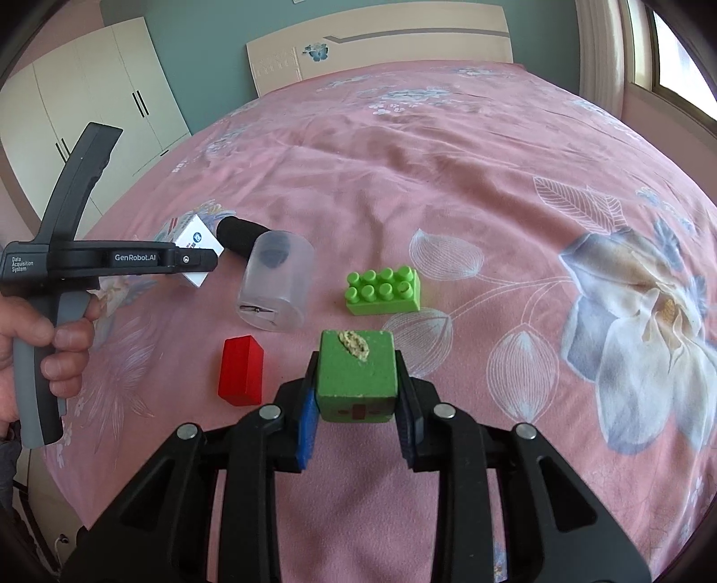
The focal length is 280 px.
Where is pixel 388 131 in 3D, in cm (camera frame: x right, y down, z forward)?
(5.0, -24.7, 36.4)

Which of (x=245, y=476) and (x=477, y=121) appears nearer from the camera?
(x=245, y=476)

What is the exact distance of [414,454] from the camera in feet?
0.209

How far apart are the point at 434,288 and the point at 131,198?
0.945m

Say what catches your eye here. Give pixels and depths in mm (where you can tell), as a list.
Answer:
- pink flowered bedspread (448,157): 269 mm
- headboard (377,54)
- green wooden cube (356,372): 96 mm
- green toy brick (383,292): 155 mm
- clear plastic cup (276,280)
- red block (241,370): 146 mm

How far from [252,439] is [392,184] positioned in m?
0.257

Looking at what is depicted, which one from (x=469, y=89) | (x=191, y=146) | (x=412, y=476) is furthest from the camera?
(x=191, y=146)

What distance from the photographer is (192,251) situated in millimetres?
180

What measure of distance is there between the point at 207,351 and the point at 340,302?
10.6 cm

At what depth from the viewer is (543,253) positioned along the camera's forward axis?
0.162m

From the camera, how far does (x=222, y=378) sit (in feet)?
0.472

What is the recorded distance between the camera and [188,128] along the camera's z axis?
1879mm

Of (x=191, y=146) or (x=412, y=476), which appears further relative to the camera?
(x=191, y=146)

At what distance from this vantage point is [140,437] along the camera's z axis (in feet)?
0.437

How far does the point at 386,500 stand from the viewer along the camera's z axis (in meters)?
0.097

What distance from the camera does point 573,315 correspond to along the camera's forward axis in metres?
0.124

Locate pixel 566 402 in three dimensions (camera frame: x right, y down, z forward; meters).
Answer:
(0.104, 0.054, 0.098)

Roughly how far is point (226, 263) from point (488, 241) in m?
0.231
